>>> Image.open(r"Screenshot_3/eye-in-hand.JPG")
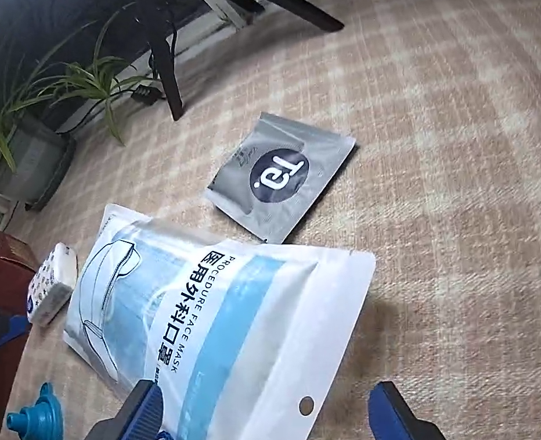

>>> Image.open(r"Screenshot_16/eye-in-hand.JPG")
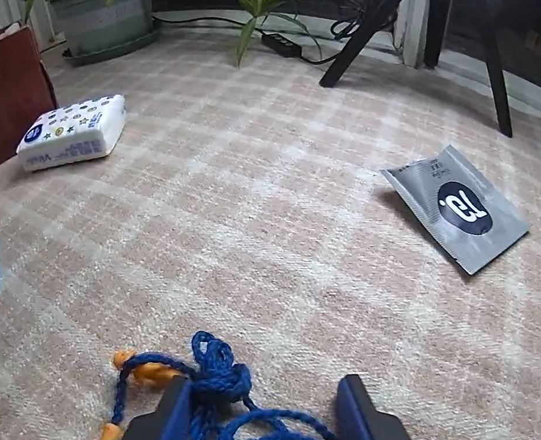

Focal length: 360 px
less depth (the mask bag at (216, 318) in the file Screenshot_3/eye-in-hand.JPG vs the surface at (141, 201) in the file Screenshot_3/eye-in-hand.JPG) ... the mask bag at (216, 318) in the file Screenshot_3/eye-in-hand.JPG
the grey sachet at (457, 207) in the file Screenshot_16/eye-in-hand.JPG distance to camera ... 18 centimetres
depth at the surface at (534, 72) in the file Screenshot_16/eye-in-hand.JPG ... 33 centimetres
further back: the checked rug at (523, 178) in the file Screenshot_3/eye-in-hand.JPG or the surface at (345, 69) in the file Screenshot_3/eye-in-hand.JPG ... the surface at (345, 69) in the file Screenshot_3/eye-in-hand.JPG
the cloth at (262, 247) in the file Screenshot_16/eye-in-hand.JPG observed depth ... 17 centimetres
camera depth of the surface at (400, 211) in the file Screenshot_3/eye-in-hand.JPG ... 16 centimetres
